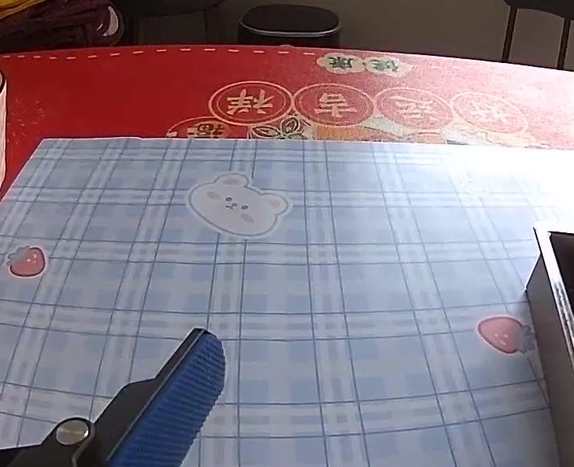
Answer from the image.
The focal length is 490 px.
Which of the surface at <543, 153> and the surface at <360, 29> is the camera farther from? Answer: It's the surface at <360, 29>.
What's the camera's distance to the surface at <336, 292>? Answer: Roughly 24.9 centimetres from the viewpoint.
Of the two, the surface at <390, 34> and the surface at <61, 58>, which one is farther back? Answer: The more distant is the surface at <390, 34>.
